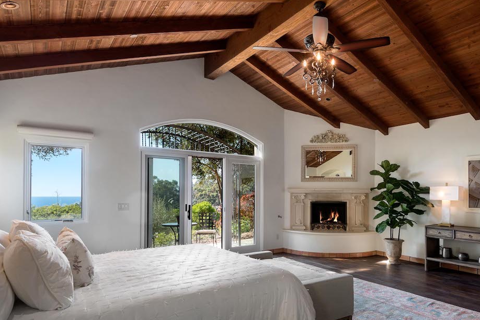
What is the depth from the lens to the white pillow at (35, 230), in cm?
234.4
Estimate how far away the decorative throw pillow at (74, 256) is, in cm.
214.6
